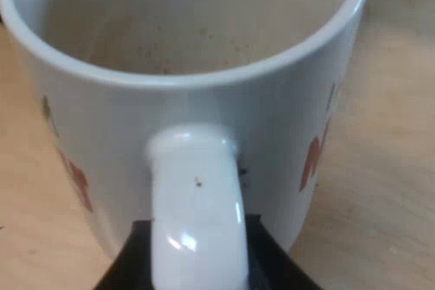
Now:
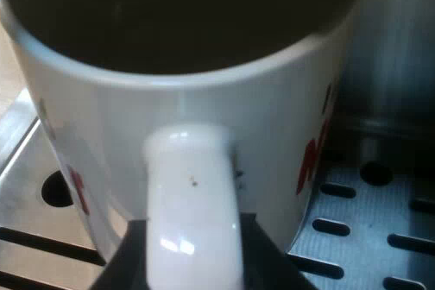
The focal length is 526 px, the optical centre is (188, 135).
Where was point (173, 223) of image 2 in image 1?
moved
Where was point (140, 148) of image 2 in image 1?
moved
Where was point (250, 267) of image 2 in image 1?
on the gripper
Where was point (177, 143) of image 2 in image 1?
moved
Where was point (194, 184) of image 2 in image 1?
moved
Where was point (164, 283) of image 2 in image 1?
moved
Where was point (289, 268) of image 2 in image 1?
on the gripper
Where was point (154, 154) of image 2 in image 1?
moved
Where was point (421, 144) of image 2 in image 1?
out of view
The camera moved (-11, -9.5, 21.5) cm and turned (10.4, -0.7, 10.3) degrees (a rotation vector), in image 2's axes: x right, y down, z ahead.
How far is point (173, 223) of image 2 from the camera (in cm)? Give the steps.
Match in image 1: it moved, so can't triangulate
Estimated depth ~ 8.9 cm
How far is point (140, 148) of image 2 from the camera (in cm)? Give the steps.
Match in image 1: it moved, so can't triangulate
Estimated depth ~ 11.0 cm
